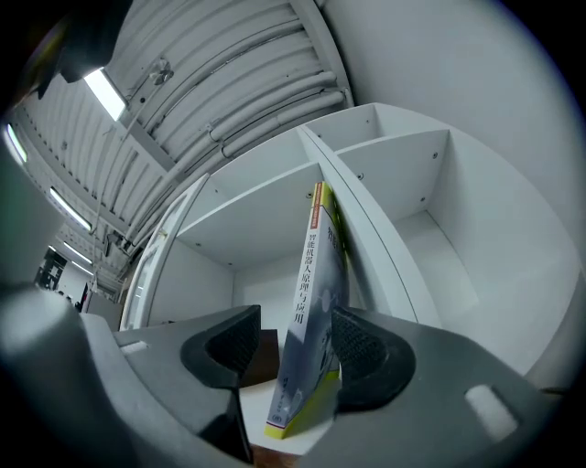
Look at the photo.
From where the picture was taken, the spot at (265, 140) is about nine hundred forty-seven millimetres away.
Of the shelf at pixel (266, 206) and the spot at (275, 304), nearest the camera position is the shelf at pixel (266, 206).
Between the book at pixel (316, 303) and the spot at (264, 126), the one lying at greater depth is the spot at (264, 126).
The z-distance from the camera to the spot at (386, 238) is one hundred four millimetres.
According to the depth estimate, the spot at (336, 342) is eighty-six millimetres from the camera.
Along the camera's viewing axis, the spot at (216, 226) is two hundred ninety-eight millimetres out.
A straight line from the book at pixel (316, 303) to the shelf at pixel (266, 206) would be two hundred fourteen millimetres long.
